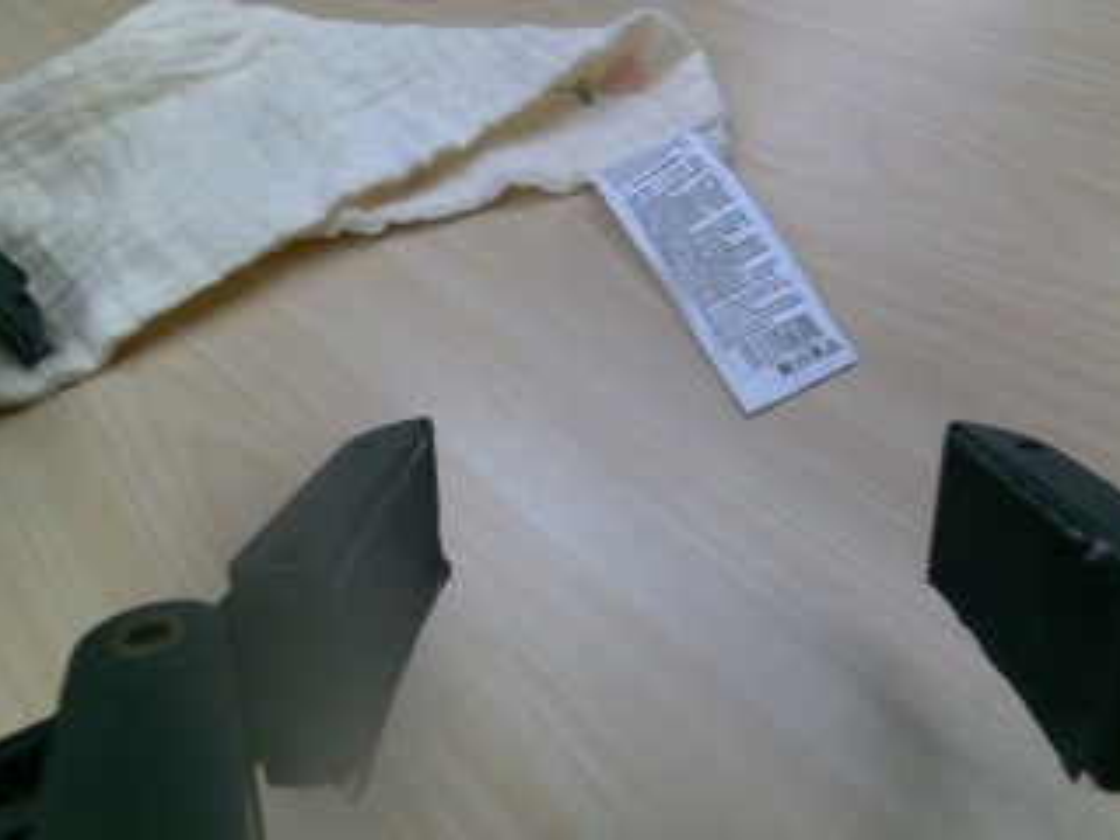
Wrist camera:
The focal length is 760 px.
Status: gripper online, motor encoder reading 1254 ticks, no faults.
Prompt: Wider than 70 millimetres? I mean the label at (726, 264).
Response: no

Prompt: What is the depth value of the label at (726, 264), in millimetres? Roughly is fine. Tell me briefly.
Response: The distance from the camera to the label at (726, 264) is 179 millimetres.

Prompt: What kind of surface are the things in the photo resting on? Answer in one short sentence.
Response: They are on a light surface with a wood grain.

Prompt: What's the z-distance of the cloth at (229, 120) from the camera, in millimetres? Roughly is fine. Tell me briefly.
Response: The cloth at (229, 120) sits 262 millimetres from the camera.

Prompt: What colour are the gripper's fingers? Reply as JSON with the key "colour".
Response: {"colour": "black"}

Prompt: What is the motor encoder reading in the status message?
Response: 1254 ticks

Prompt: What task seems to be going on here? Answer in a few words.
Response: Possibly handling a cloth

